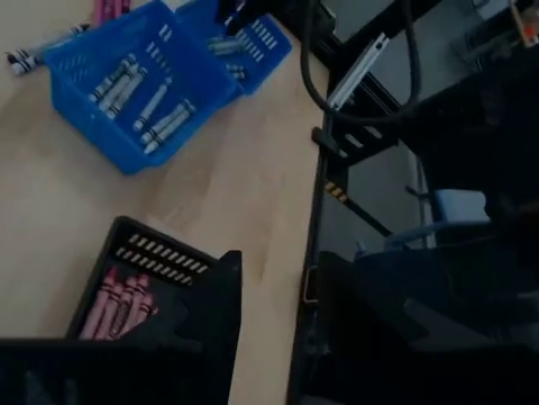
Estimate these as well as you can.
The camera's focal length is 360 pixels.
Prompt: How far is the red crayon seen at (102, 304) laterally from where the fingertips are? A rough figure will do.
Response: Close to 12 centimeters to the left.

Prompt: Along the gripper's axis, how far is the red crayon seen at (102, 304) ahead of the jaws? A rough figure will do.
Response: Around 13 centimeters forward.

